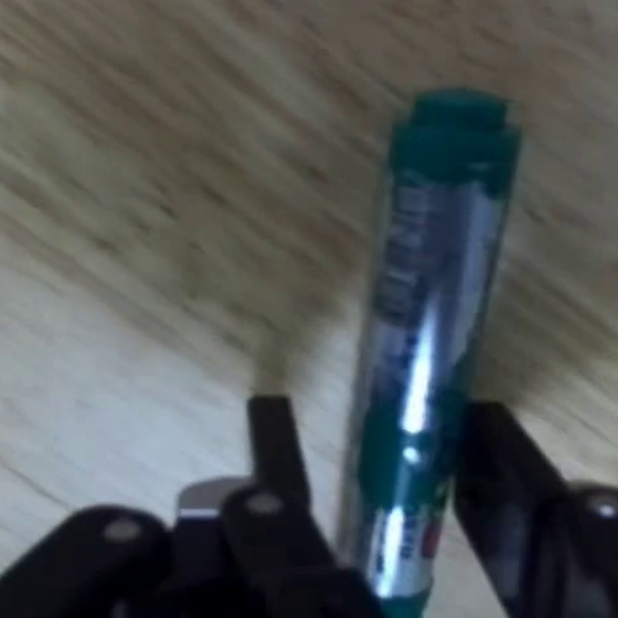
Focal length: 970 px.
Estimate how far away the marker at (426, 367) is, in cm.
15.3
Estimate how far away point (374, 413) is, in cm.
16.0
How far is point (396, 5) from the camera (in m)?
0.151
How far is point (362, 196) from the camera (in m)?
0.162
